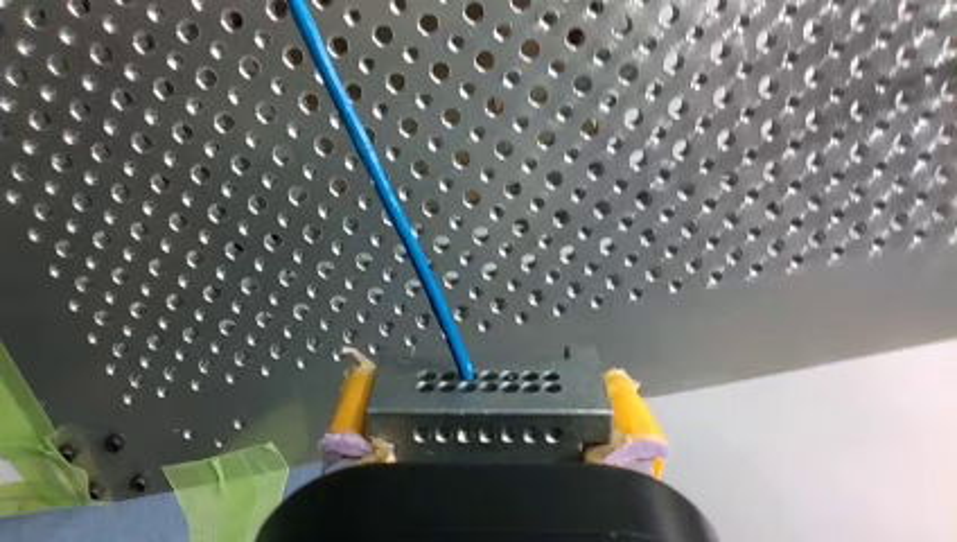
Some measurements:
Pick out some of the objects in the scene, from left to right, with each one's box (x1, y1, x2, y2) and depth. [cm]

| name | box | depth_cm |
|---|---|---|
| perforated metal sheet | [0, 0, 957, 497] | 33.2 |
| green tape | [0, 343, 88, 517] | 40.5 |
| green tape | [165, 445, 289, 542] | 40.7 |

